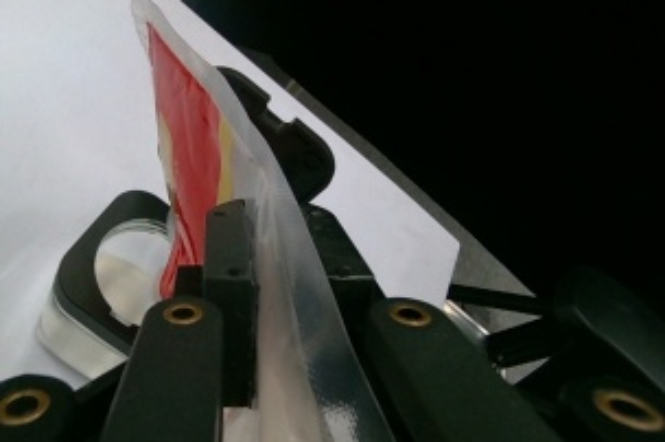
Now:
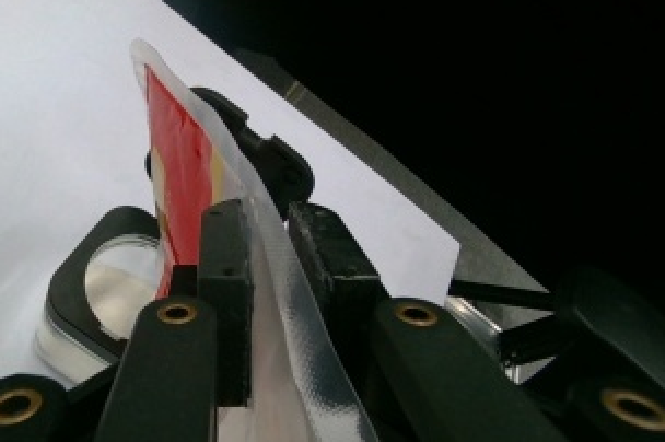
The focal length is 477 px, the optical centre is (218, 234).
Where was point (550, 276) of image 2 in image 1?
[543, 279]
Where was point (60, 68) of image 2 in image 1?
[64, 52]
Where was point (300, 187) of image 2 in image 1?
[320, 173]
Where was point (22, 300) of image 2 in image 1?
[25, 286]
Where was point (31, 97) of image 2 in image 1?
[35, 80]
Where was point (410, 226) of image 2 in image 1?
[411, 223]
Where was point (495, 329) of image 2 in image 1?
[482, 332]
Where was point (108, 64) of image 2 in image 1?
[113, 50]
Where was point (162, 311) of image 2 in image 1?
on the gripper
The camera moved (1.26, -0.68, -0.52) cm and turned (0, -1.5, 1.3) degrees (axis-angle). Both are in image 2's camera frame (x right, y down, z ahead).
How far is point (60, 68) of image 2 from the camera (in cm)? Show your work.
In image 1: (64, 52)
Lens distortion: small
With the camera's turn undone = (64, 52) rotated by (0, 1.5, -1.3) degrees = (74, 57)
Parallax in x = 74 - 60 = 14 px
Pixels from centre = 74 - 218 = -144 px
Depth = (focal length * move right - pixels from centre * move ahead) / parallax = (477 * 1.26 - (-144) * (-0.52)) / 14 = (601.02 - 74.88) / 14 = 526.14 / 14 = 37.6 cm
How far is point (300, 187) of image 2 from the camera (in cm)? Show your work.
In image 1: (320, 173)
Lens distortion: small
With the camera's turn undone = (320, 173) rotated by (0, 1.5, -1.3) degrees = (332, 170)
Parallax in x = 332 - 300 = 32 px
Pixels from centre = 332 - 218 = 114 px
Depth = (focal length * move right - pixels from centre * move ahead) / parallax = (477 * 1.26 - 114 * (-0.52)) / 32 = (601.02 - (-59.28)) / 32 = 660.3 / 32 = 20.6 cm
